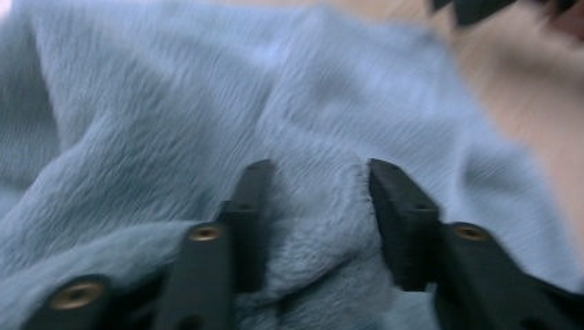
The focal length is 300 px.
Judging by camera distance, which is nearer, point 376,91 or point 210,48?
point 210,48

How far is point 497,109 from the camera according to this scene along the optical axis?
0.25 m

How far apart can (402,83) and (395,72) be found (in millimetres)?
13

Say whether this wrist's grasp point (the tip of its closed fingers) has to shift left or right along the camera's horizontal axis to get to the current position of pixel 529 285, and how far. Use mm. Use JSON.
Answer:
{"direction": "right", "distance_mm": 34}

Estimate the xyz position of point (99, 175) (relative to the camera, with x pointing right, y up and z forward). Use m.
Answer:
(-0.061, -0.003, 0.094)

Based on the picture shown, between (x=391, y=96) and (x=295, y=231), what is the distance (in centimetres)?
17.0

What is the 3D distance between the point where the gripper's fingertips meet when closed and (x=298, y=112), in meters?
0.07

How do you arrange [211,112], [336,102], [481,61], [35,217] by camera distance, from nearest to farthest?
[35,217] < [211,112] < [336,102] < [481,61]

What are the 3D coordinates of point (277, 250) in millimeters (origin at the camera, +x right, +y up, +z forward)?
(-4, -25, 88)

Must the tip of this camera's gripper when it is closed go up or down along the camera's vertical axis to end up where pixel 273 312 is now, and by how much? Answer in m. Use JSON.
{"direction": "down", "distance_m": 0.034}

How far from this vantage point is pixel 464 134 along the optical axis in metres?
0.21

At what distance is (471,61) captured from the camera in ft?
0.94

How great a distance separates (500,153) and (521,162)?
14 mm

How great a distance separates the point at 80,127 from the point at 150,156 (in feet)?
0.09

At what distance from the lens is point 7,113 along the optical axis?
14.1 centimetres

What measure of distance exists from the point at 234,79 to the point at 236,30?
2.45 inches

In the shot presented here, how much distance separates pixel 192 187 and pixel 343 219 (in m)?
0.06

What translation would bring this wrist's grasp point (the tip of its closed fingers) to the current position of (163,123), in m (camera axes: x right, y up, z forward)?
(-0.059, 0.024, 0.001)

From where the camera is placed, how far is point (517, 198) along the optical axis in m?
0.20

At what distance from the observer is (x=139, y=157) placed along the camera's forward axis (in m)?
0.10

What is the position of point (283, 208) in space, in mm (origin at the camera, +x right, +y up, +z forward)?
(-3, -16, 111)

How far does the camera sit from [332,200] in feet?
0.34

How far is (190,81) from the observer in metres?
0.15

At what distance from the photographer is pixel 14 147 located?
0.458 feet

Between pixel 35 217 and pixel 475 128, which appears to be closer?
pixel 35 217

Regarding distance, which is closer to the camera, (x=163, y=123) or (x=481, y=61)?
(x=163, y=123)

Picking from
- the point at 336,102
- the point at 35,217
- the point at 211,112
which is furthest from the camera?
the point at 336,102
